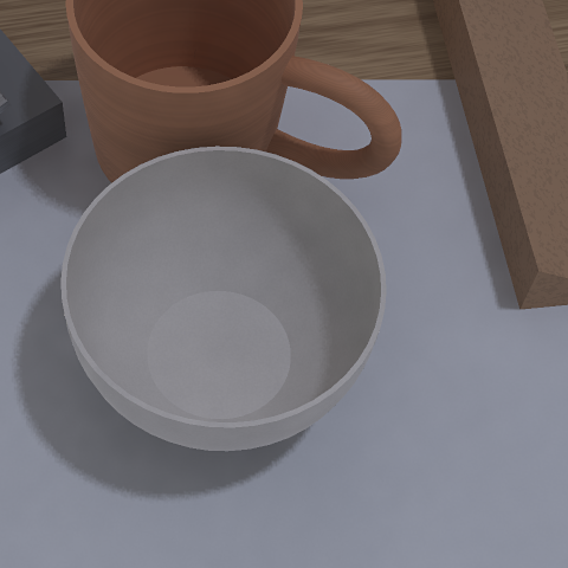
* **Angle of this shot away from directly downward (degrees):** 31
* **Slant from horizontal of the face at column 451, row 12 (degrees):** 90
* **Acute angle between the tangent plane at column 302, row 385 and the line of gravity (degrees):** 49
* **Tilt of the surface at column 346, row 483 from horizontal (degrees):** 0
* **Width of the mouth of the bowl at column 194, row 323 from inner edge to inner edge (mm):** 93
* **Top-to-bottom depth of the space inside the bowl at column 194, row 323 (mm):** 49
